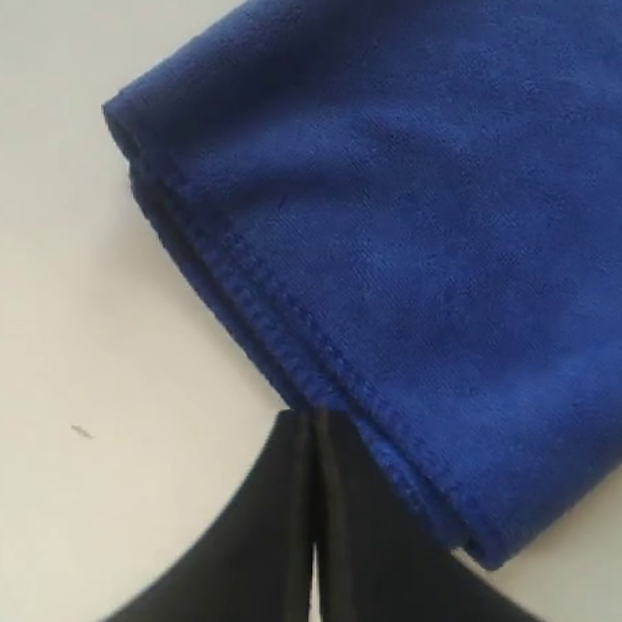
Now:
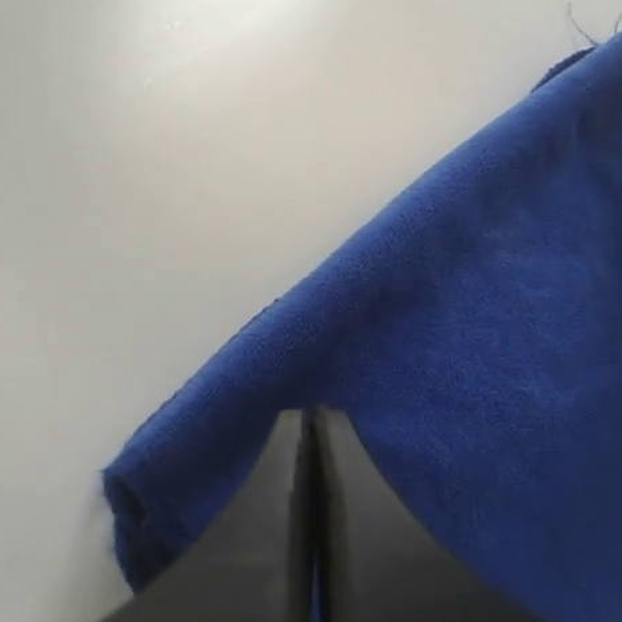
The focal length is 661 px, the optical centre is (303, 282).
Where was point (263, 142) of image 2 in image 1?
out of view
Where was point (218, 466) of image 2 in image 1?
[226, 141]
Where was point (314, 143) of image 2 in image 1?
out of view
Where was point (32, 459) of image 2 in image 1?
[90, 145]
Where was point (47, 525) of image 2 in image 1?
[103, 195]
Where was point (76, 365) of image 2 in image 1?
[121, 71]
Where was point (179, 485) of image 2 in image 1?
[192, 154]
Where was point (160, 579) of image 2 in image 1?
on the gripper
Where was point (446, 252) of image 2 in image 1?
out of view
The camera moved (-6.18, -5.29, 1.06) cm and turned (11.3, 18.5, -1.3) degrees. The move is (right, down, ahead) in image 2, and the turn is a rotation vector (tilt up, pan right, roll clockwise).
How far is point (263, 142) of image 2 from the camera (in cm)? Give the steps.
Same point in image 1: out of view, so can't triangulate
Depth by eye ≈ 23.7 cm
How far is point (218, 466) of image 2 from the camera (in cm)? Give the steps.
Same point in image 1: (226, 141)
Lens distortion: small
Without the rotation = (226, 141) rotated by (-11.3, -18.5, 1.3) degrees = (-1, 263)
Disparity in x = -1 - 218 = -219 px
Pixels from centre = -1 - 303 = -304 px
Depth = (focal length × move right - pixels from centre × move ahead) / disparity = (661 × (-6.18) - (-304) × 1.06) / (-219) = (-4084.98 - (-322.24)) / (-219) = -3762.74 / (-219) = 17.2 cm
